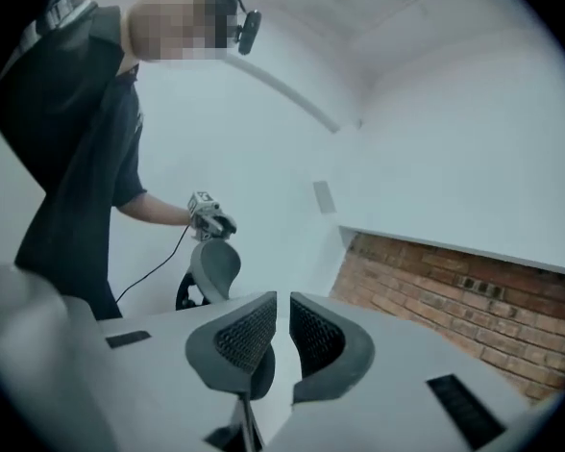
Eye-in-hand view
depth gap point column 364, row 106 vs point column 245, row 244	14 centimetres
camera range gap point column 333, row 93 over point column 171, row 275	20 centimetres
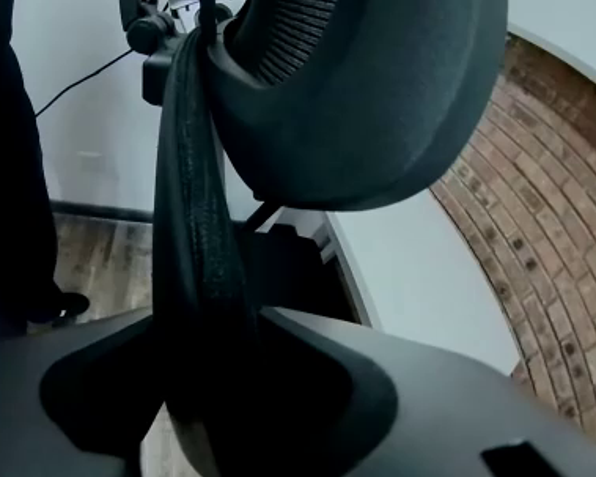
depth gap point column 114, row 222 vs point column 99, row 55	52 centimetres
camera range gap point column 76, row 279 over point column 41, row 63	40 centimetres
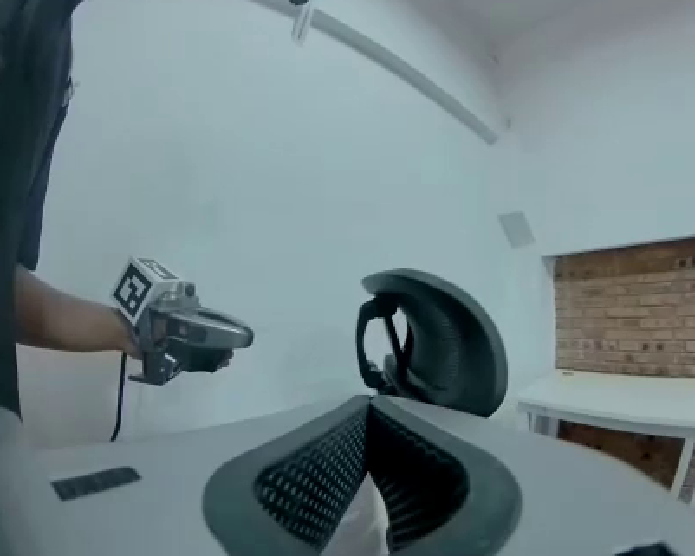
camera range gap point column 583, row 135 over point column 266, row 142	30 centimetres
